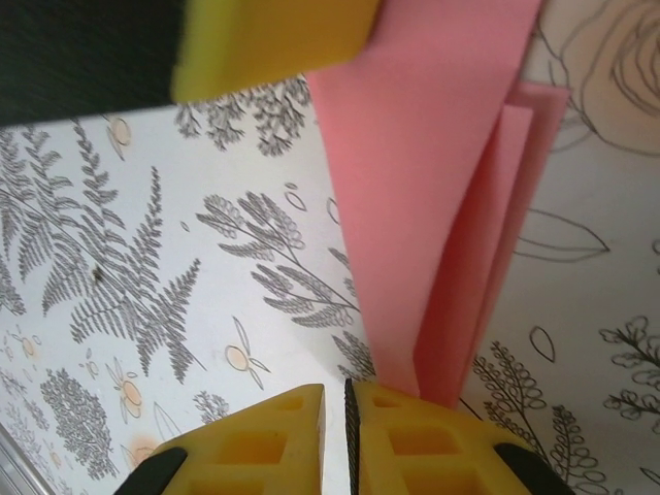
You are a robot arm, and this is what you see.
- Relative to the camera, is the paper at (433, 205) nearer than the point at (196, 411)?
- Yes
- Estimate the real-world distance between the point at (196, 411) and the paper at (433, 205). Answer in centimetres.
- Around 11.0 cm
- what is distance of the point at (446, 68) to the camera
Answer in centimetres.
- Around 6.8 cm
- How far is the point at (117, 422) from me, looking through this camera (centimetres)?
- Around 17.0 cm
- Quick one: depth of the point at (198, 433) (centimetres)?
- Around 6.7 cm
